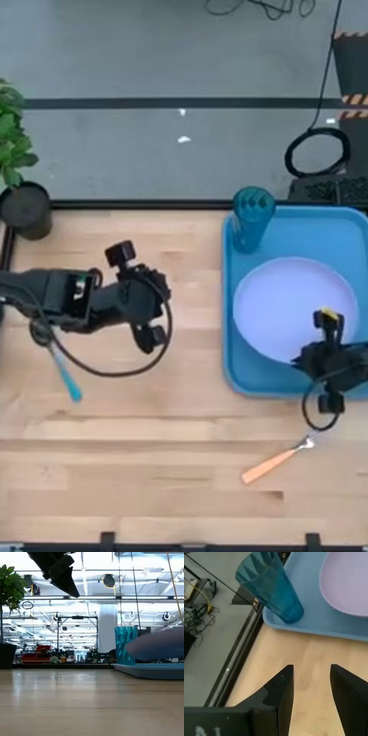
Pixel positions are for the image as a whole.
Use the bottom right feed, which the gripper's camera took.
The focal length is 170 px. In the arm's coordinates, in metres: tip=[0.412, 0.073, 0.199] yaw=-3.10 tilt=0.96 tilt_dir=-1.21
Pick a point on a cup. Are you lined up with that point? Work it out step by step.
Cup: at (271, 584)
Spot straight below the gripper: (354, 716)
Gap right in the picture ~ -0.094 m
Gap up in the picture ~ 0.212 m
Picture right, in the arm's axes = (cos(yaw), sin(yaw)) = (cos(-3.10), sin(-3.10)) = (-0.999, -0.042)
Picture up, in the arm's axes = (-sin(yaw), cos(yaw)) = (0.042, -0.999)
Move = gap right * picture right + gap up * picture up = -0.094 * (-0.999, -0.042) + 0.212 * (0.042, -0.999) = (0.103, -0.208) m
Target = tip + move = (0.412, 0.073) + (0.103, -0.208) = (0.515, -0.135) m
Length of the move = sqrt(0.103**2 + (-0.208)**2) = 0.232 m
Lined up (within 0.02 m)? 0.232 >= 0.02, so no
